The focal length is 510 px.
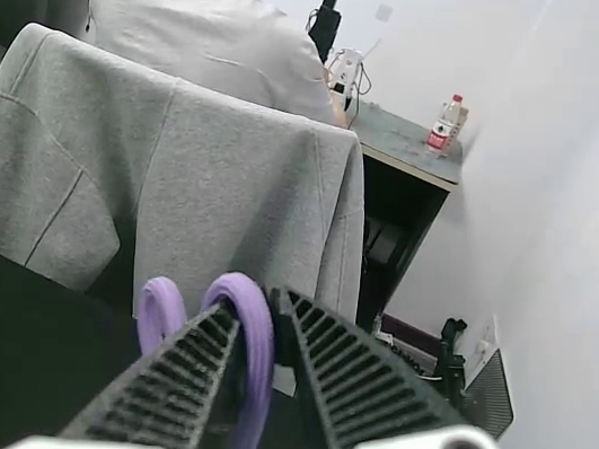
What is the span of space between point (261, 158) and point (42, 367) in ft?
1.131

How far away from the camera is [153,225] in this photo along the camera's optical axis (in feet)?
2.309

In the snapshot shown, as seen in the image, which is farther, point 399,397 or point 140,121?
point 140,121

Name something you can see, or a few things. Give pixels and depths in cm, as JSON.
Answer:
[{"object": "chair", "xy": [176, 190], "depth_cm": 67.9}]

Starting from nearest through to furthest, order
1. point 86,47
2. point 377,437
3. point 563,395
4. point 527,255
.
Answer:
1. point 377,437
2. point 86,47
3. point 563,395
4. point 527,255

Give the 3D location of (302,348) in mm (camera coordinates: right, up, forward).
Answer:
(1, -26, 109)

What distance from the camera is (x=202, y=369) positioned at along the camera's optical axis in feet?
0.337

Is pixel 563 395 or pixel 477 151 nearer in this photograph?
pixel 563 395

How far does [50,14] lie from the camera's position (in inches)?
82.64

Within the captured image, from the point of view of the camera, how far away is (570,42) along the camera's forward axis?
158.3cm

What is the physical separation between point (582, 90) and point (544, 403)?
93.6cm

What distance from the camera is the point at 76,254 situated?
0.710 m

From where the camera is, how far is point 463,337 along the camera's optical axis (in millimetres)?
1804

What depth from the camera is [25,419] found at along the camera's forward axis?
444mm

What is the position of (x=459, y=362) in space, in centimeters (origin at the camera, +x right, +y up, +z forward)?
(52.7, -45.4, 170.0)

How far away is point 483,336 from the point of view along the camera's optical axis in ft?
5.299

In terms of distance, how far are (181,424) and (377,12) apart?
1950 millimetres

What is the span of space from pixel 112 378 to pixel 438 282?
1.595 meters
